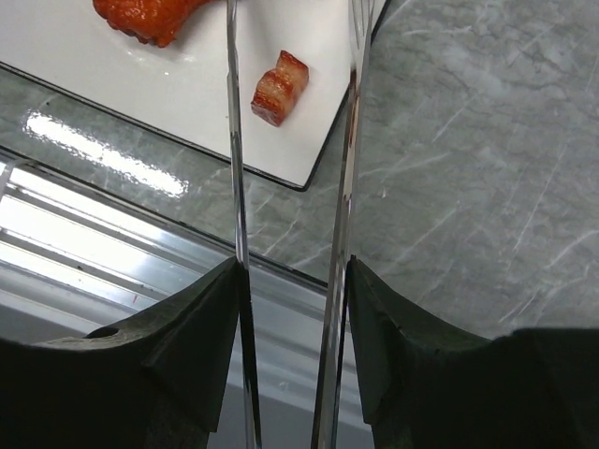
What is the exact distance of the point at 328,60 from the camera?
0.216m

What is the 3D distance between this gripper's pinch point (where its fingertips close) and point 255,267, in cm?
10.8

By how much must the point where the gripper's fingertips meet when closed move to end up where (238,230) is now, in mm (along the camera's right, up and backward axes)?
(-39, 13, -92)

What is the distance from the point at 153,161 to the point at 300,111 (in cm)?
9.7

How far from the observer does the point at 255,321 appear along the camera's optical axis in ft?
0.855

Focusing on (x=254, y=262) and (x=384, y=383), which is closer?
(x=384, y=383)

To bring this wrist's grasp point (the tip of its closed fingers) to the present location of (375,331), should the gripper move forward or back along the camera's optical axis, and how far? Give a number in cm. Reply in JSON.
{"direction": "back", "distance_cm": 6.2}

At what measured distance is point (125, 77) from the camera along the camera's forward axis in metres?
0.205

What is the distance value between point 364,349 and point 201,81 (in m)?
0.177

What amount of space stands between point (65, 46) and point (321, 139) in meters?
0.149

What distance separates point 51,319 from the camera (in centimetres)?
24.0

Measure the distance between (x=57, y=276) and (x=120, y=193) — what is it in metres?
0.069

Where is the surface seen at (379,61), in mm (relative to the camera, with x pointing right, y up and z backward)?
(46, 103, -233)

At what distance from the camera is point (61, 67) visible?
19.8 cm

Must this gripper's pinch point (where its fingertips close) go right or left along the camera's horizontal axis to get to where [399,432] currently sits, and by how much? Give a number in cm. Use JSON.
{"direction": "right", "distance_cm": 2.4}

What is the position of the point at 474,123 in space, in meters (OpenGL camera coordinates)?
(0.114, 0.068, -0.250)

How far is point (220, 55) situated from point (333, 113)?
0.073 metres

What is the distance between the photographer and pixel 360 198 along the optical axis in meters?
0.251

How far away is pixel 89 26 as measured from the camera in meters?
0.198

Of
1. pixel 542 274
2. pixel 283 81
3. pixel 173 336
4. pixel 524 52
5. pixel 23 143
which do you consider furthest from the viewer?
pixel 542 274

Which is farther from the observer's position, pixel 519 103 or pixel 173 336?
pixel 519 103

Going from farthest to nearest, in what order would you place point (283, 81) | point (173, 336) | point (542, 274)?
point (542, 274) → point (283, 81) → point (173, 336)

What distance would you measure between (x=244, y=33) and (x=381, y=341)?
19.4 cm

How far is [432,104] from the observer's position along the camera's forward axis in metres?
0.244

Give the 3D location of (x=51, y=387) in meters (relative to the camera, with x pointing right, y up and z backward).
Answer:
(-0.032, -0.021, -0.046)

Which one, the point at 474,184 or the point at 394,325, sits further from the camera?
the point at 474,184

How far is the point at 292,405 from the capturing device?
277 millimetres
